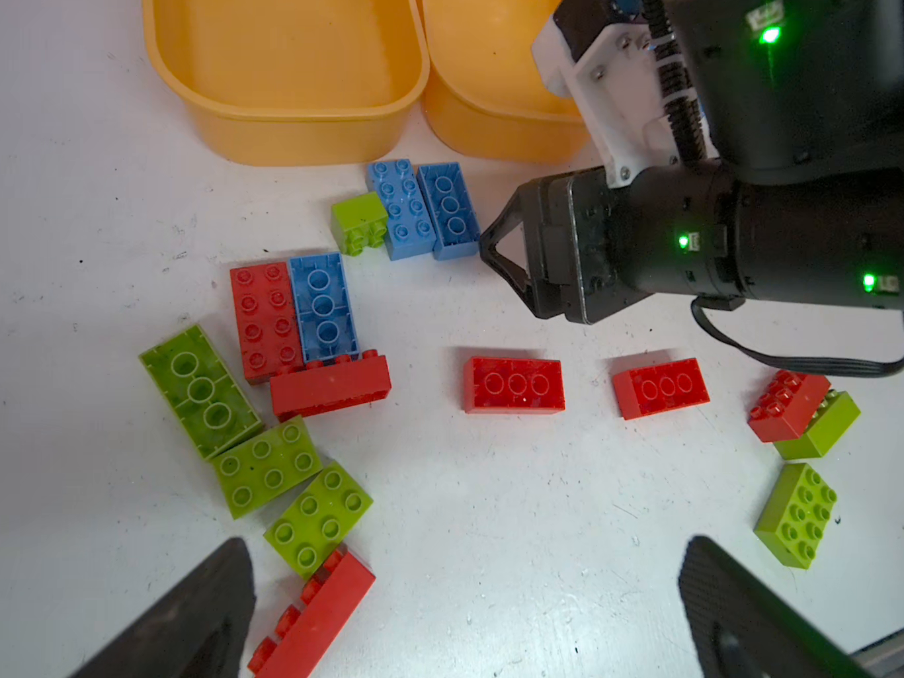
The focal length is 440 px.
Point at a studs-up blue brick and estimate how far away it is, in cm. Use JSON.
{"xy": [391, 180], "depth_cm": 31.7}
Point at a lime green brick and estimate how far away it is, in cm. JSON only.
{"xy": [801, 503], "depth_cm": 32.5}
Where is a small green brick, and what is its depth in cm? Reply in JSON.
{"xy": [210, 406], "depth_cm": 23.7}
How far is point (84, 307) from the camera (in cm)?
25.4
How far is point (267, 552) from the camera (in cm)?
24.1
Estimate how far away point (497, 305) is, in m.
0.33
